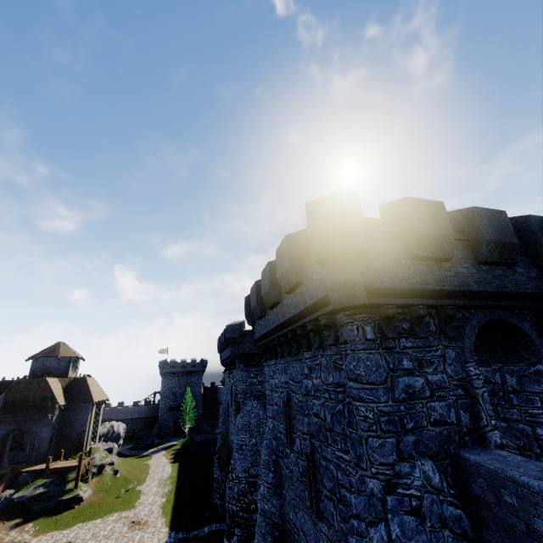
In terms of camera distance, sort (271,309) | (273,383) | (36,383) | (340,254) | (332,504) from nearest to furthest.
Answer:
(340,254) → (332,504) → (271,309) → (273,383) → (36,383)

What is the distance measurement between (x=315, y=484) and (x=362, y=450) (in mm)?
3387

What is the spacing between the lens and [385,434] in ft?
20.5

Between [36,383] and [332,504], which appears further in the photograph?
[36,383]

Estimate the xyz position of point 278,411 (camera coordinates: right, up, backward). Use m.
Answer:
(0.34, -6.50, -12.65)

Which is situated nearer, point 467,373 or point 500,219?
point 467,373

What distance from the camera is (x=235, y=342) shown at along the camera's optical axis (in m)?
24.9

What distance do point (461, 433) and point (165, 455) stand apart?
5524 centimetres

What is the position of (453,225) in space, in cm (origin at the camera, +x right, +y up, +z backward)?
(617, 157, -921)

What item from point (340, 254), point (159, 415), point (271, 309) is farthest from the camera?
point (159, 415)

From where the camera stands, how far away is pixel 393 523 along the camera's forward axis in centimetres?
548

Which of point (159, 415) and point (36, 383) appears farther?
point (159, 415)

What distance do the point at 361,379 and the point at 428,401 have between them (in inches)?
71.6

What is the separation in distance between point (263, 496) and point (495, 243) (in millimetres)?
13951

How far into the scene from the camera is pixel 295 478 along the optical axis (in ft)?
33.8

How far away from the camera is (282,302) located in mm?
11250

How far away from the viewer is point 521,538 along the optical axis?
15.8ft

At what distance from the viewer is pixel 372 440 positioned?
6285mm

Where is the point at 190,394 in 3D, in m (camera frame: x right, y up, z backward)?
(-18.29, -27.67, -61.28)

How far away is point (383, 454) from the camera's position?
20.1 feet

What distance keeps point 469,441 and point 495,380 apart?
13.8ft

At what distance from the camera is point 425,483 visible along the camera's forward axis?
5.81 m

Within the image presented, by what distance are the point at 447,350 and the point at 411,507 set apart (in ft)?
12.7
